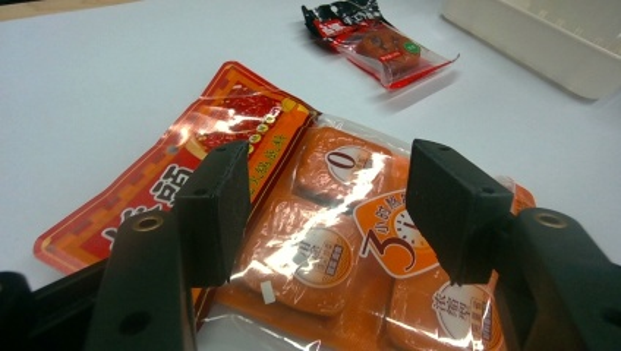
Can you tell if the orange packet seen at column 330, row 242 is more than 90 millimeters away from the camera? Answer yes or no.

Yes

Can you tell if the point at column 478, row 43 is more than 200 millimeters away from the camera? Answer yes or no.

Yes

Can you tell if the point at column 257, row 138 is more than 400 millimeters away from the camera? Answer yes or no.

No

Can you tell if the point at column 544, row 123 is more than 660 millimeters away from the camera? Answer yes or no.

No

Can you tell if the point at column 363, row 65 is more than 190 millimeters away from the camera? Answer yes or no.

Yes

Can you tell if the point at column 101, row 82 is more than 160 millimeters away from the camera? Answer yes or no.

Yes

